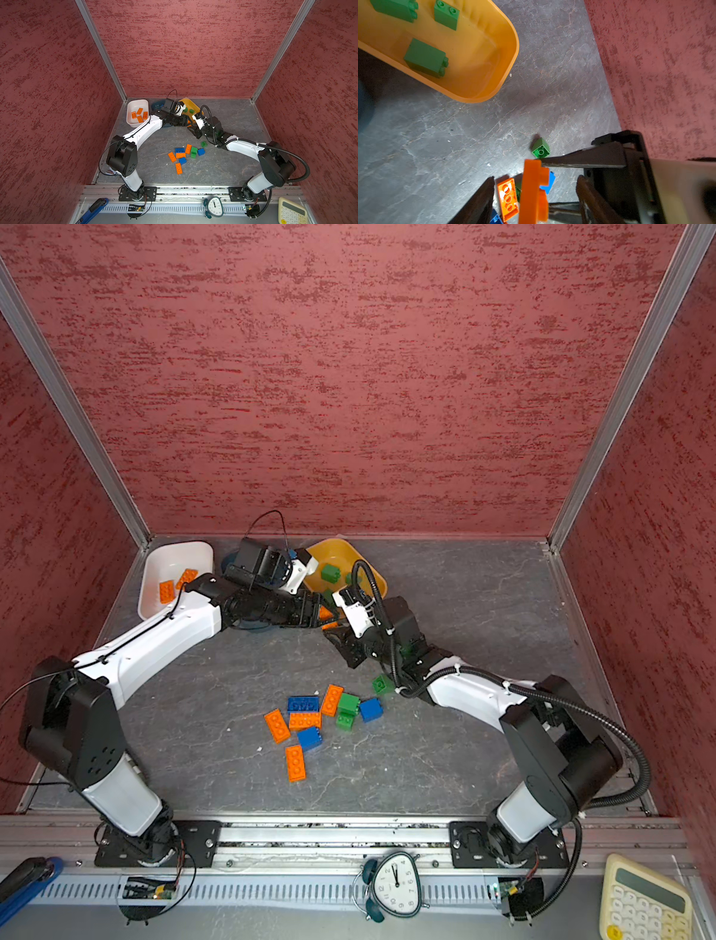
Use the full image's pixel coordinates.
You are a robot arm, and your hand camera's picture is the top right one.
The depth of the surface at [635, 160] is 112 millimeters.
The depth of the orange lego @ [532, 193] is 78 millimeters.
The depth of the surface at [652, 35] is 464 millimeters.
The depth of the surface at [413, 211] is 178 millimeters.
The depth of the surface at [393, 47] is 180 millimeters.
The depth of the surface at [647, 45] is 483 millimeters.
